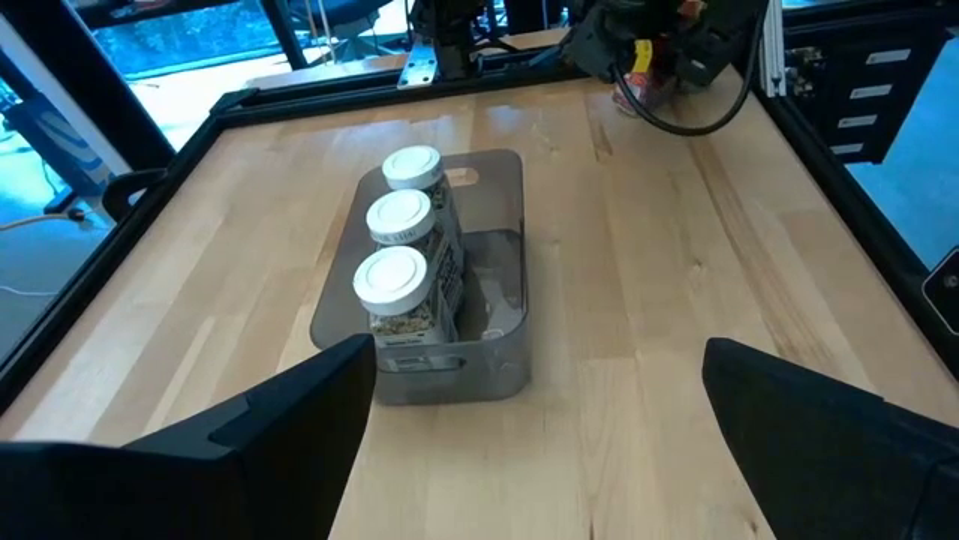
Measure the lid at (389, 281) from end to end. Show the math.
Actual size ≈ 4.2 cm
Opposite edges: (354, 289), (426, 274)
Apparent size = sqrt((426 - 354)^2 + (289 - 274)^2) = 74 px
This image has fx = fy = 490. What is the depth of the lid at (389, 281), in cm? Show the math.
Depth = focal length * actual size / apparent size = 490 * 4.2 / 74 = 27.8 cm
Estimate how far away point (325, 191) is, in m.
0.559
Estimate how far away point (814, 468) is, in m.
0.074
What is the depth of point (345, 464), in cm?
9.1
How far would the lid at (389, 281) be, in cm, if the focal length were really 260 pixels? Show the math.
Depth = focal length * actual size / apparent size = 260 * 4.2 / 74 = 14.8 cm
